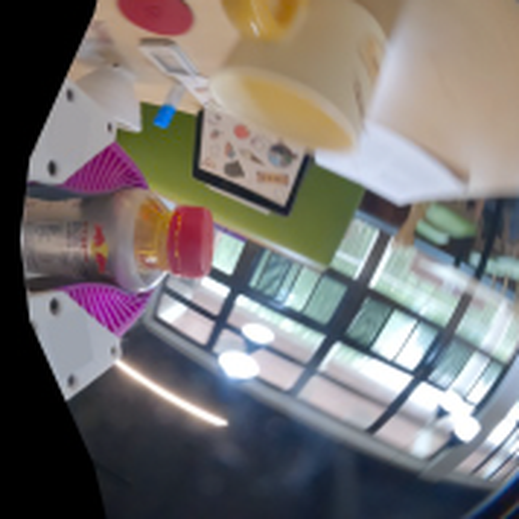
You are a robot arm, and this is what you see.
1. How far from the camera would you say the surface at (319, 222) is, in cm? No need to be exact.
approx. 107 centimeters
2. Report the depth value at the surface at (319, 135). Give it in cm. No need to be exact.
approx. 14 centimeters
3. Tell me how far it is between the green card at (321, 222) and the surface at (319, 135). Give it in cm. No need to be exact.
approx. 96 centimeters
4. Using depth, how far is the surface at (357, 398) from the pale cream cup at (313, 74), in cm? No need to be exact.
approx. 353 centimeters
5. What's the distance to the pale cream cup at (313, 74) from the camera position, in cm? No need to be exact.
approx. 8 centimeters
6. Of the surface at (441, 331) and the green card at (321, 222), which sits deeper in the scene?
the surface at (441, 331)
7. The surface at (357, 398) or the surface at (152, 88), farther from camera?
the surface at (357, 398)
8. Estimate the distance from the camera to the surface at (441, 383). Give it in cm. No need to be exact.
approx. 233 centimeters
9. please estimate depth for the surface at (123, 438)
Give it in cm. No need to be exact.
approx. 176 centimeters
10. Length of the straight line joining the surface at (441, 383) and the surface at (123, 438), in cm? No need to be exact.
approx. 375 centimeters
